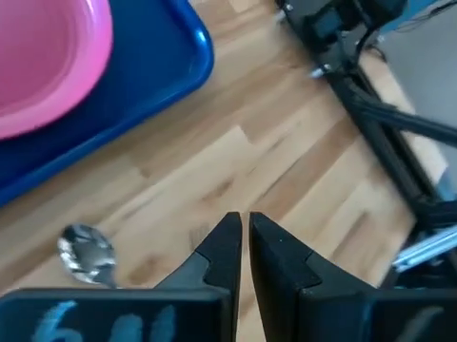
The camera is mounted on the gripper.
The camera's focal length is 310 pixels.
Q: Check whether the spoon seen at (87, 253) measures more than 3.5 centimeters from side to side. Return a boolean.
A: True
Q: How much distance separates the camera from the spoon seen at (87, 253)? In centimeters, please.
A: The camera is 28.7 centimeters from the spoon seen at (87, 253).
